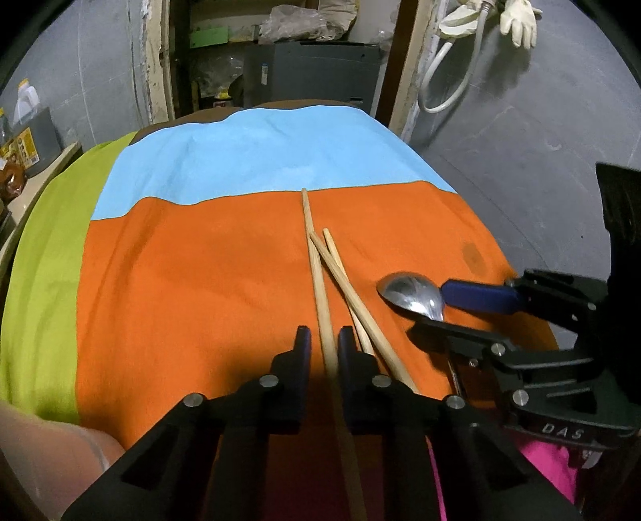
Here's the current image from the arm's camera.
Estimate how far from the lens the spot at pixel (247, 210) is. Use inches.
about 6.5 inches

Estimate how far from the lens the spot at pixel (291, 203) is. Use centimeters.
about 17.5 centimeters

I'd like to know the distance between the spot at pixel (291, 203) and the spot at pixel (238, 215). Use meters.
about 0.040 meters

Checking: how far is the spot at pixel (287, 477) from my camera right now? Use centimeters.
about 8.0 centimeters

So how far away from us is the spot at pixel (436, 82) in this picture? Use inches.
about 21.3 inches

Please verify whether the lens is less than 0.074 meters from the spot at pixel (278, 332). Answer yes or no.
no

